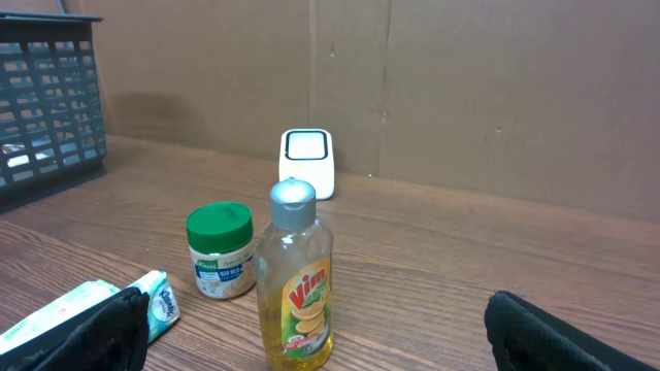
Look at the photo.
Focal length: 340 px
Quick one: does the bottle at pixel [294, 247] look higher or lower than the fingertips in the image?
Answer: In the image, the bottle at pixel [294, 247] appears higher than the fingertips.
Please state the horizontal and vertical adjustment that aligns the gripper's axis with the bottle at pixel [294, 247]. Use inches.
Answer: To center the bottle at pixel [294, 247] on the tool axis, the gripper moves 0.9 in left and 2.5 in down.
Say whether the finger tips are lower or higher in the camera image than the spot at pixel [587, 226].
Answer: In the camera image, the finger tips appear lower than the spot at pixel [587, 226].
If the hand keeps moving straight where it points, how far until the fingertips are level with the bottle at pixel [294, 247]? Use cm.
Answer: Close to 11.7 cm.
